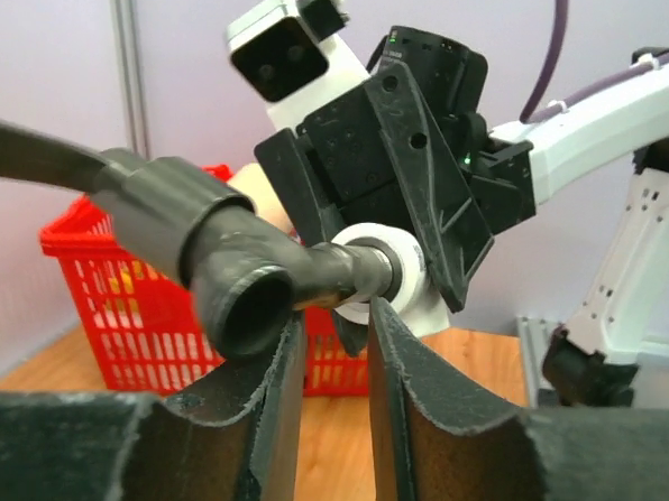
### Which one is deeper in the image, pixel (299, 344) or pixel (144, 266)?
pixel (144, 266)

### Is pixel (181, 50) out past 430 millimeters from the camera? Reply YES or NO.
YES

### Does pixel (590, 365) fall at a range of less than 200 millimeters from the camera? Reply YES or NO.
NO

